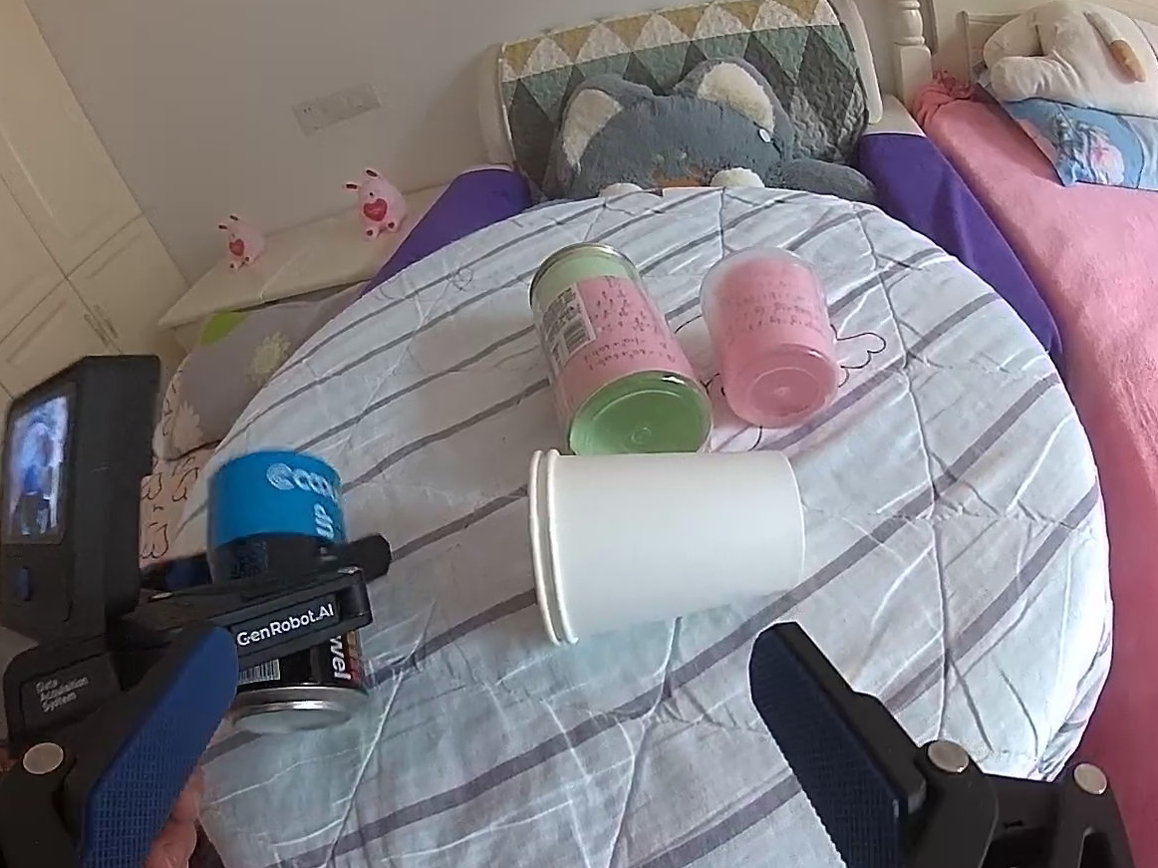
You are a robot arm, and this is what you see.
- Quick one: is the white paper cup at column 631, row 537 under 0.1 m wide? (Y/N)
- Y
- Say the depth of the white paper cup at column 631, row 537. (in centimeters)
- around 19.3 cm
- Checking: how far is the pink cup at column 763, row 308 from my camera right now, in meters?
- around 0.253 m
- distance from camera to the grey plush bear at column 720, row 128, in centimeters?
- around 80.3 cm
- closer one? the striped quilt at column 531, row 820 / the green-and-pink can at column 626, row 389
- the striped quilt
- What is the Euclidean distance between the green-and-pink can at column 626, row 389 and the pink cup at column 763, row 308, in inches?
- around 3.1 in
